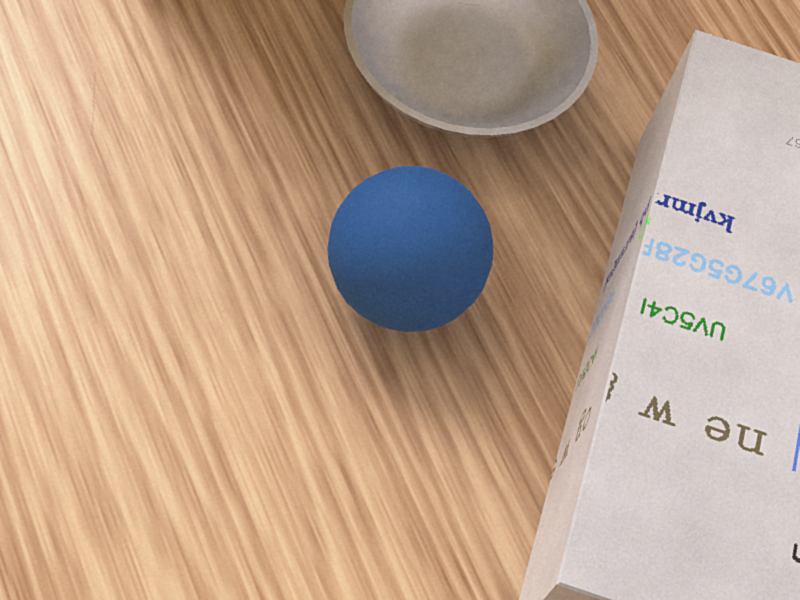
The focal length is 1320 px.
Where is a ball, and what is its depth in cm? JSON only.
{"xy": [410, 249], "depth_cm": 42.3}
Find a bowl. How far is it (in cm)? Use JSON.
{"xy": [474, 60], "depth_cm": 52.4}
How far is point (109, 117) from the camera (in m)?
0.494
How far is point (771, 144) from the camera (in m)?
0.442
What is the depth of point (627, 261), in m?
0.437
